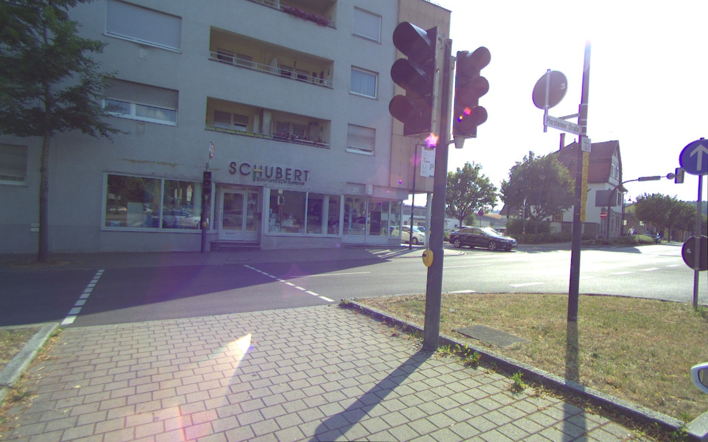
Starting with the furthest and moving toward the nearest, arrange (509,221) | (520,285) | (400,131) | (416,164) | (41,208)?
(509,221), (416,164), (41,208), (520,285), (400,131)

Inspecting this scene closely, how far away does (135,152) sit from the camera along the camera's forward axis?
45.0 feet

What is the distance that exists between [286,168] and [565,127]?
12.8 metres

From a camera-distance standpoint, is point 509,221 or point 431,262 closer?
point 431,262

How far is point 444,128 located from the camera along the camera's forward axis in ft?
13.9

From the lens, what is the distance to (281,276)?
946cm

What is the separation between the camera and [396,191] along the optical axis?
19.4 metres

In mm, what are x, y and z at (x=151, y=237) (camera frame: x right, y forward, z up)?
(-7981, 14091, -508)

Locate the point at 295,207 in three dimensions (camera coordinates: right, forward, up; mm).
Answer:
(-3814, 22826, 973)

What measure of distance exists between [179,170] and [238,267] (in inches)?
227

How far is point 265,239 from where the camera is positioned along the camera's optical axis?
1617 cm

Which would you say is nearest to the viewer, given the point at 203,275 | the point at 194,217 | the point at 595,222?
the point at 203,275

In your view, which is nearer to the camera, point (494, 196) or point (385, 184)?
point (385, 184)

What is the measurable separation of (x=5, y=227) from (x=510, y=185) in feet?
121

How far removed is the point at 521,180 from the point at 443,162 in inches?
1413

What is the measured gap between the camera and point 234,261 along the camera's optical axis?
12447 millimetres

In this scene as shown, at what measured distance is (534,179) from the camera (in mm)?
35489

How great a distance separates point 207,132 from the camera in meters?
14.9

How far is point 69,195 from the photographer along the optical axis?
12860 millimetres

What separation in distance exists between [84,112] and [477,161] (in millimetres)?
34109

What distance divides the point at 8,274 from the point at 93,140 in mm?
5906

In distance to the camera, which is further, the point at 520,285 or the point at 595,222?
the point at 595,222

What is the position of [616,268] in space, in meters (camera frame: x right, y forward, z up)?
(9.52, 13.32, -1.57)
